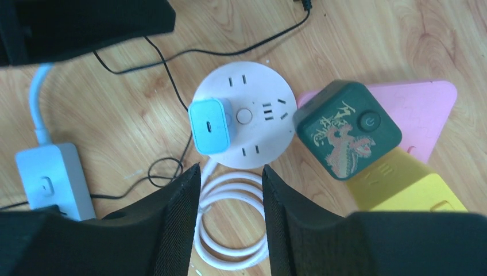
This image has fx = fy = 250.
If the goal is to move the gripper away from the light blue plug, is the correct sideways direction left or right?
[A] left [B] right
[B]
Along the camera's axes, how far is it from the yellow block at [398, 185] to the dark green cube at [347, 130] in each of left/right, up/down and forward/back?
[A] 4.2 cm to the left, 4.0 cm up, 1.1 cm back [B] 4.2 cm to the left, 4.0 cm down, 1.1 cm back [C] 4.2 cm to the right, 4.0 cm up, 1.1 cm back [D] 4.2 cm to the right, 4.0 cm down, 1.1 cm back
[A]
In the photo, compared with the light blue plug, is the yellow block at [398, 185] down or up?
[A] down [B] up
[A]
